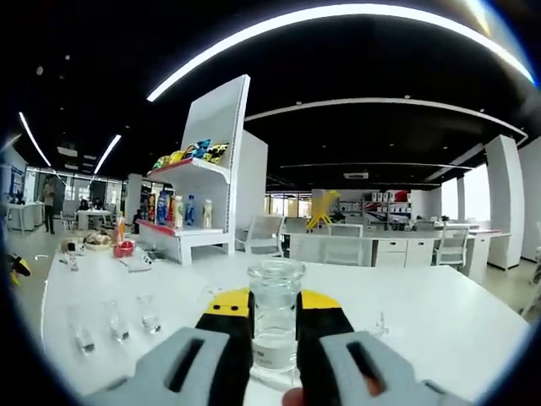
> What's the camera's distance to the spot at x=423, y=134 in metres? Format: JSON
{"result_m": 2.56}
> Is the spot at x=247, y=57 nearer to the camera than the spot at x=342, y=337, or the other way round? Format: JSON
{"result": "spot at x=342, y=337"}
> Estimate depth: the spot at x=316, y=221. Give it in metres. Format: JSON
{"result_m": 2.51}
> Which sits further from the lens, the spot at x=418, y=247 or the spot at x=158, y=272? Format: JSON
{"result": "spot at x=418, y=247"}
